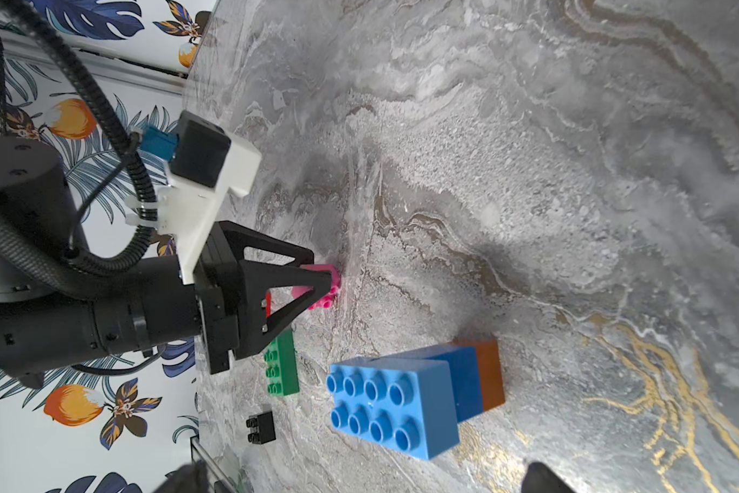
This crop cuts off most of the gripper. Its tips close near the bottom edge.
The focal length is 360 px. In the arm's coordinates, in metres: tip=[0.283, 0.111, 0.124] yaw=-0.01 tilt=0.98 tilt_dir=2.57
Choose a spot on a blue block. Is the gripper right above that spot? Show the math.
Blue block: pixel (393, 395)
Going straight down, the gripper lands at: (569, 395)
Error right in the image ≈ -0.034 m
Error up in the image ≈ 0.007 m
Image right, in the arm's axes = (cos(yaw), sin(yaw)) = (cos(-0.01), sin(-0.01)) = (1.000, -0.010)
Image up, in the arm's axes = (-sin(yaw), cos(yaw)) = (0.010, 1.000)
Move = error right × image right + error up × image up = -0.034 × (1.000, -0.010) + 0.007 × (0.010, 1.000) = (-0.034, 0.007) m
Goal = tip + move = (0.283, 0.111) + (-0.034, 0.007) = (0.249, 0.118) m
Length of the move = √((-0.034)² + 0.007²) = 0.035 m
Lined up (within 0.02 m)? 0.035 ≥ 0.02, so no
